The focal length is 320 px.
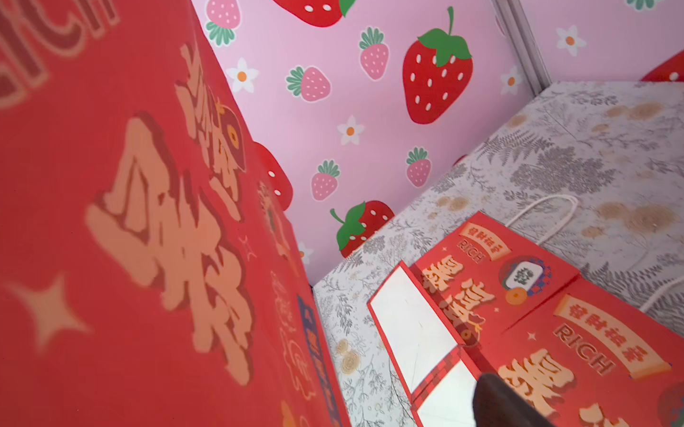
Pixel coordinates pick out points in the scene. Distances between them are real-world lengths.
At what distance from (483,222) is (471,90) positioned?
343 mm

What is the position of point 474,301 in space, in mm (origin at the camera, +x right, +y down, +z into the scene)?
(193, 122, 489)

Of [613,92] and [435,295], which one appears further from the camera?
[613,92]

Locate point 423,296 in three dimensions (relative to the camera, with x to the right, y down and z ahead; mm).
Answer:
(128, 124, 524)

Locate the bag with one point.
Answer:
(63, 231)

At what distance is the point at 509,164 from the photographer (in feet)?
2.146

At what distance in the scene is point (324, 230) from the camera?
0.810 m

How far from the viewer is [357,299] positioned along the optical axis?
25.59 inches

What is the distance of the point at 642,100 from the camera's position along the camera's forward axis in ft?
1.854

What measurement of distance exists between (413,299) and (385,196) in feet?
1.079

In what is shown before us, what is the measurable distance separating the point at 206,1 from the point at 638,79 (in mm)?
790

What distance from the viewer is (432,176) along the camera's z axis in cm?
82.6

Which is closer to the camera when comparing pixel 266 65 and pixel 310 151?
pixel 266 65

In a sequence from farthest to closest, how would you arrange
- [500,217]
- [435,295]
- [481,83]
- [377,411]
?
[481,83], [500,217], [435,295], [377,411]

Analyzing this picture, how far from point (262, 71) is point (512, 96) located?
0.590 m

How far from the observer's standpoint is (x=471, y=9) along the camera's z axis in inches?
27.99

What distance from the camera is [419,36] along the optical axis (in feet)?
2.312

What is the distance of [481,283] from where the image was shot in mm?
502
